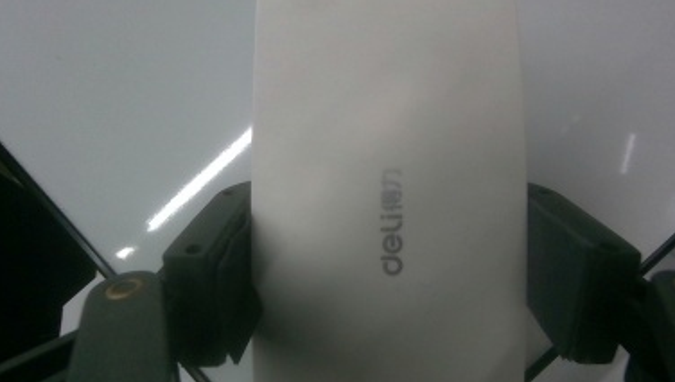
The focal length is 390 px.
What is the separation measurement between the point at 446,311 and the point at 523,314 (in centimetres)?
1.8

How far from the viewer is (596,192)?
113 mm

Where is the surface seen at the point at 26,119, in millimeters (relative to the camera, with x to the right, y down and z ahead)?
(-86, -20, 108)

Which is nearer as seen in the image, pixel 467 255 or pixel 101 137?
pixel 467 255

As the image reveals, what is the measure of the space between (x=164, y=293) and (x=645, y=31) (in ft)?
0.478

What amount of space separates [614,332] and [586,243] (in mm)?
18

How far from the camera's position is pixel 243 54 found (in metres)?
0.103

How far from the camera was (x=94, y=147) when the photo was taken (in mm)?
109

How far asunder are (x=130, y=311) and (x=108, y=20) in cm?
8.8

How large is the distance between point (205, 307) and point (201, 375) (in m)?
0.053

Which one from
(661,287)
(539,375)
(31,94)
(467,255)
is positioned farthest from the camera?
(539,375)

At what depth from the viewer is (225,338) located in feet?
0.238

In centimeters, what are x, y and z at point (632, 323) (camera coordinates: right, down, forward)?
(5.0, 2.2, 6.5)

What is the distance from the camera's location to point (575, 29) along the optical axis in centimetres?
11.3

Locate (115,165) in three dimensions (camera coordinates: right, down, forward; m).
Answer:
(-0.062, -0.007, 0.109)

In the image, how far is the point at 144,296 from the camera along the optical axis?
0.065 m

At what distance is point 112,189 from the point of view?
10.9 cm

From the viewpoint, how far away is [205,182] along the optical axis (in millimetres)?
110

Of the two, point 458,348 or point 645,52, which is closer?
point 458,348

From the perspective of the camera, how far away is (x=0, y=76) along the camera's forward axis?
0.354 feet

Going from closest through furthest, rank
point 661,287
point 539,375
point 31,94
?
point 661,287
point 31,94
point 539,375

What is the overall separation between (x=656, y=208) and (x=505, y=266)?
2.58 inches

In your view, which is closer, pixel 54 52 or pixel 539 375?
pixel 54 52
